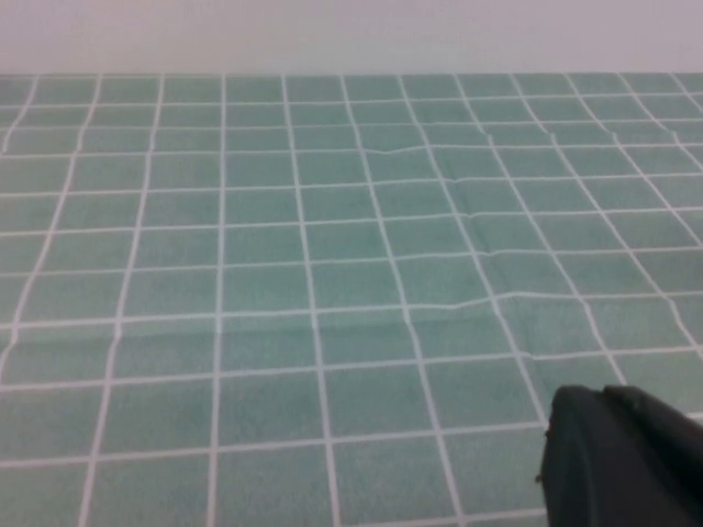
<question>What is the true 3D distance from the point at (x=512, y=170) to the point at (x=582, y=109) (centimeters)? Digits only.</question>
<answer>13.4</answer>
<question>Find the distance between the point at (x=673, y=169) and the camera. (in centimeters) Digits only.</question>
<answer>50.4</answer>
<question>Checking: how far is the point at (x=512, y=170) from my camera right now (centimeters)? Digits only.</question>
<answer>50.0</answer>
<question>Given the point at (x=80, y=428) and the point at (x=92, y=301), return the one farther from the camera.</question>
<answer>point at (x=92, y=301)</answer>
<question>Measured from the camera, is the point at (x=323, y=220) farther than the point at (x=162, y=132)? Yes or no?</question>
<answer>No</answer>
